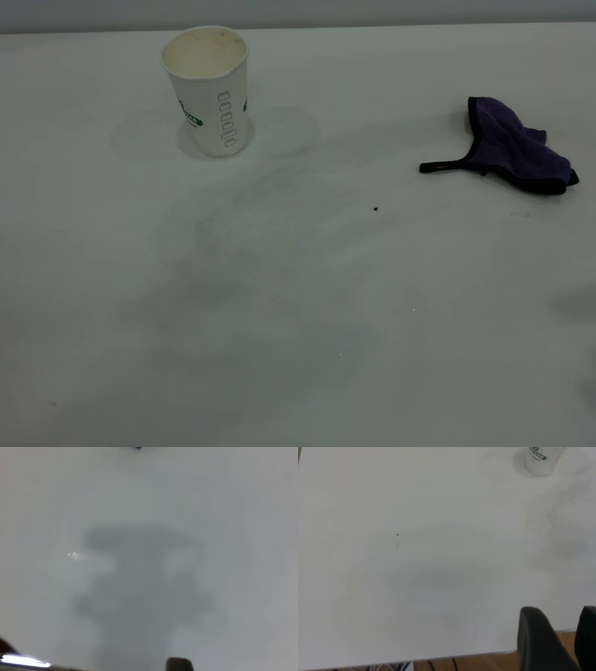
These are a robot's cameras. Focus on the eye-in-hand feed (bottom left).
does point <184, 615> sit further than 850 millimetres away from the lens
Nope
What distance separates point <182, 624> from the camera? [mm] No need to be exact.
~507 millimetres
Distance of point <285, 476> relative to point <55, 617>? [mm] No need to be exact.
~327 millimetres
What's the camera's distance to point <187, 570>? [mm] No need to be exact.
~506 millimetres
